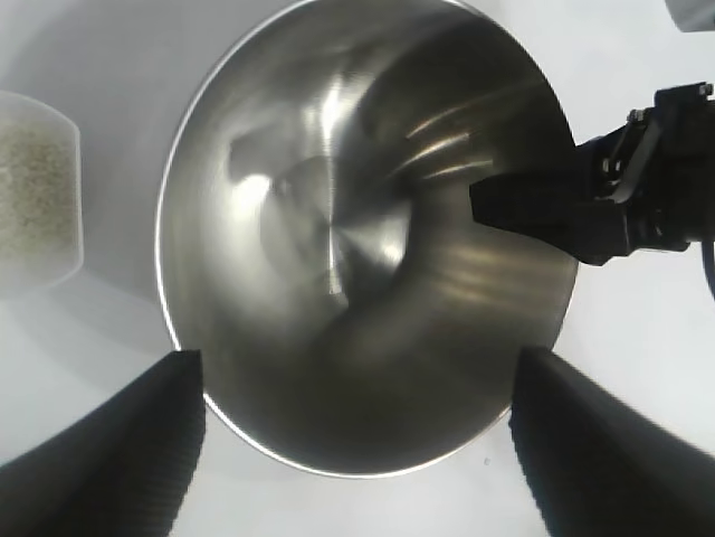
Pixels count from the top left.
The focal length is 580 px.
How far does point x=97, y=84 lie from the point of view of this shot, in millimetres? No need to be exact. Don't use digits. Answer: two hundred seventy-two millimetres
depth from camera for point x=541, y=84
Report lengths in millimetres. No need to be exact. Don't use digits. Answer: two hundred sixty-eight millimetres
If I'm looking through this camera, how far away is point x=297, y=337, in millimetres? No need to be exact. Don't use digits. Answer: three hundred eleven millimetres
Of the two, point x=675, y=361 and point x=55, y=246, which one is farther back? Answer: point x=675, y=361
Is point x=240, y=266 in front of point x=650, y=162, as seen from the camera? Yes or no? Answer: no
